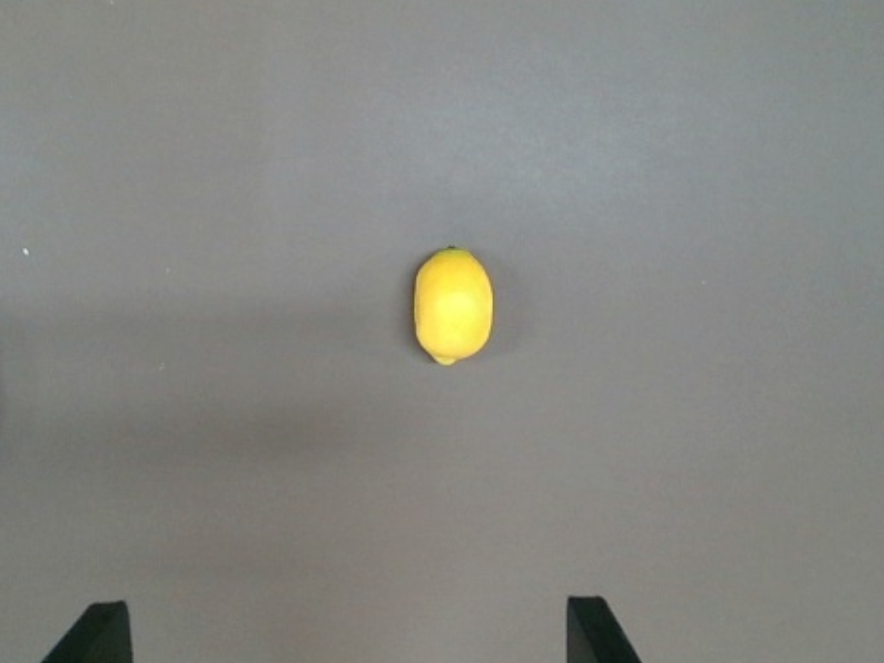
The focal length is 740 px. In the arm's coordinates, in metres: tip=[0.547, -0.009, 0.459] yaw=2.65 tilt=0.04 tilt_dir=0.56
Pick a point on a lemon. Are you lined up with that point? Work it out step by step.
Lemon: at (455, 300)
Going straight down, the gripper lands at: (391, 331)
Offset right in the picture: about 0.050 m
Offset up in the picture: about 0.030 m
Picture right, in the arm's axes = (cos(yaw), sin(yaw)) = (cos(2.65), sin(2.65)) = (-0.882, 0.472)
Picture up, in the arm's axes = (-sin(yaw), cos(yaw)) = (-0.472, -0.882)
Move = offset right * picture right + offset up * picture up = 0.050 * (-0.882, 0.472) + 0.030 * (-0.472, -0.882) = (-0.058, -0.003) m
Target = tip + move = (0.547, -0.009) + (-0.058, -0.003) = (0.489, -0.012) m
Length of the move = sqrt((-0.058)^2 + (-0.003)^2) = 0.058 m
Lined up (within 0.02 m)? 0.058 >= 0.02, so no
